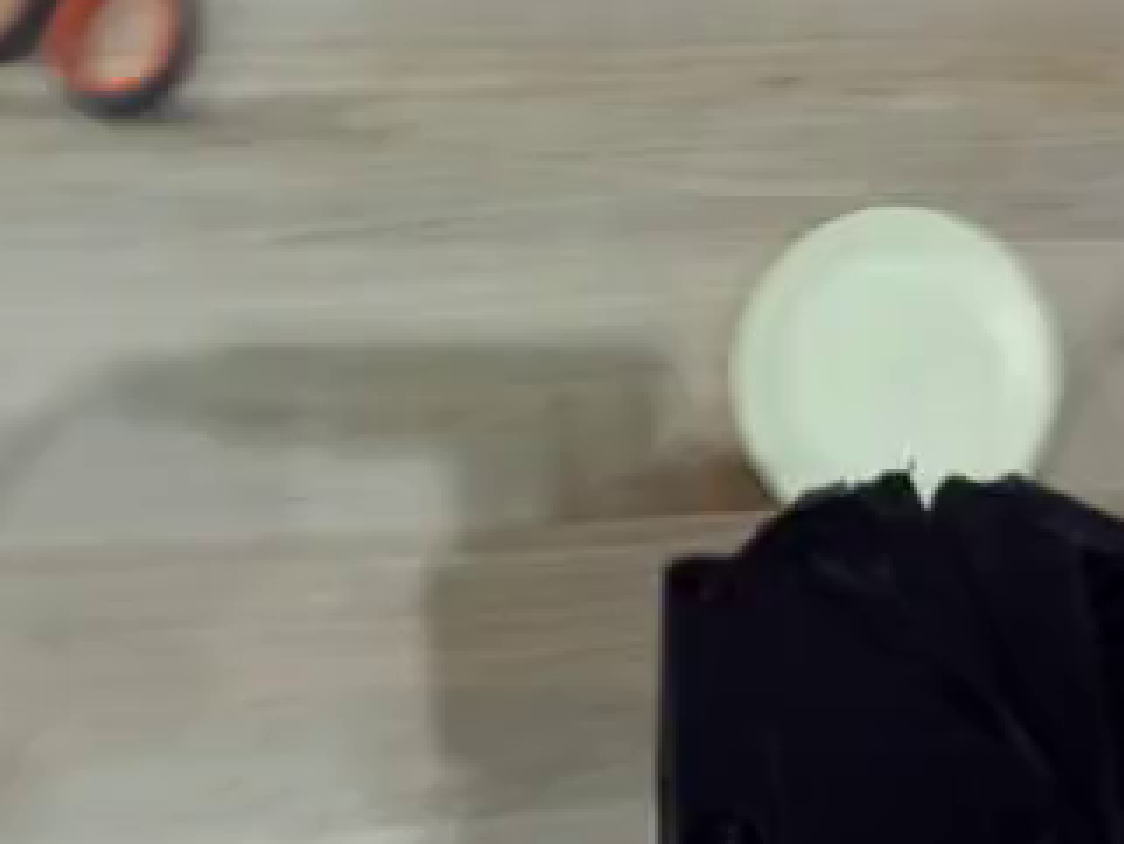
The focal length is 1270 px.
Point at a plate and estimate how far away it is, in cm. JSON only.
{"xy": [898, 369], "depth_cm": 43.7}
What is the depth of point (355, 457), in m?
0.404
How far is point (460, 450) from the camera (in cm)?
41.0
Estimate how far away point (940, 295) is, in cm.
43.9
